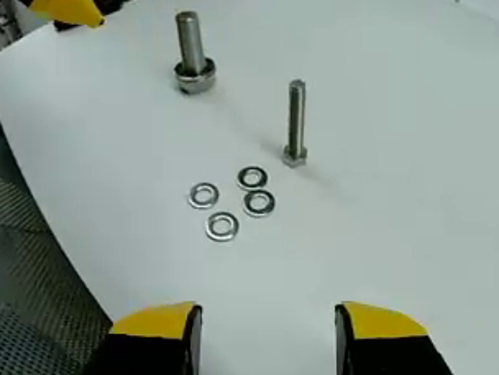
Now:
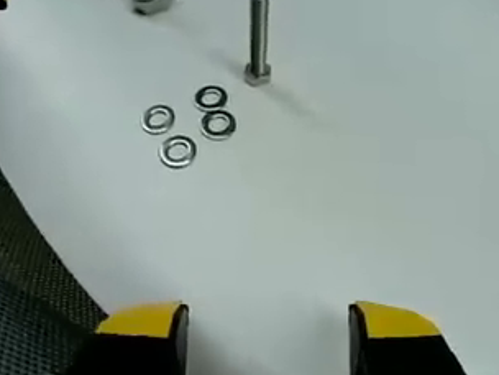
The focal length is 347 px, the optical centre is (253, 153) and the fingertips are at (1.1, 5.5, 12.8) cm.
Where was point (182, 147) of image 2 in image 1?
[226, 222]
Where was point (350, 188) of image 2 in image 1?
[378, 259]
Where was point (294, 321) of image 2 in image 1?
[303, 356]
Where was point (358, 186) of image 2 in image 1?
[386, 257]
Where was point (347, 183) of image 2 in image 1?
[375, 255]
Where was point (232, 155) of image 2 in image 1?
[272, 231]
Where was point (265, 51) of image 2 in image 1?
[302, 136]
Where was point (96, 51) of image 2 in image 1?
[142, 127]
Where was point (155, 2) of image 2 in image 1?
[198, 83]
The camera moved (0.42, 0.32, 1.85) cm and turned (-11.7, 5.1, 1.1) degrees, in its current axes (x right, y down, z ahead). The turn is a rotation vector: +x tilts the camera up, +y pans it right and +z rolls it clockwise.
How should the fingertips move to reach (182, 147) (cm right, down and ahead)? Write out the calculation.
Match in image 1: (226, 222)
Lens distortion: small
Corrected for the turn = (226, 222) rotated by (11.7, -5.1, -1.1) degrees = (196, 151)
Shift in x = 196 - 182 = 14 px
Pixels from centre = 196 - 253 = -57 px
Depth = (focal length × move right - pixels from centre × move ahead) / shift = (347 × 0.42 - (-57) × 1.85) / 14 = (145.74 - (-105.45)) / 14 = 251.19 / 14 = 17.9 cm
Right of the camera = (x - centre x) × depth / focal length = (182 - 253) × 17.9 / 347 = -3.7 cm
Down from the camera = (y - centre y) × depth / focal length = (147 - 153) × 17.9 / 347 = -0.3 cm
From the fingertips = (right, down, depth) - fingertips = (-3.7, -0.3, 17.9) - (1.1, 5.5, 12.8) = (-4.8, -5.8, 5.1) cm
Between the fingers? no
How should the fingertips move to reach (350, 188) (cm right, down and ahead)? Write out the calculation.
Match in image 1: (378, 259)
Lens distortion: too large to triangulate
Estimated depth ≈ 16.9 cm
Right of the camera ≈ 4.9 cm
Down from the camera ≈ 1.7 cm
From the fingertips = (right, down, depth) - fingertips = (4.9, 1.7, 16.9) - (1.1, 5.5, 12.8) = (3.8, -3.8, 4.1) cm
Between the fingers? no
